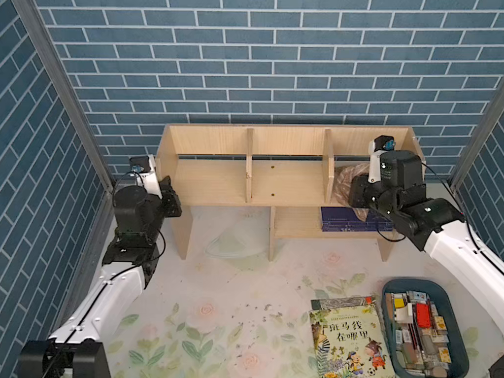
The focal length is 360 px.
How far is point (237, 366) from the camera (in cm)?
85.2
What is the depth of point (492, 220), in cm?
107.9
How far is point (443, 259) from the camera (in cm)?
54.6
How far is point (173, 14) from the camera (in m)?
0.85
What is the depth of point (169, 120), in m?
1.09
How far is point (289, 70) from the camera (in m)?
0.96
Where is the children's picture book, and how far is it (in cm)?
(353, 353), 86.0 cm
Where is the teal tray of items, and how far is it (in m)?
(427, 342), 0.861 m
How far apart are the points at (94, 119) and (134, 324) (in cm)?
60.6
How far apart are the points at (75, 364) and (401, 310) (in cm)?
73.4
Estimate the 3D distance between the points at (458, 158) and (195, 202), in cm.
89.0
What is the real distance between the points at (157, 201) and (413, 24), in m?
0.73
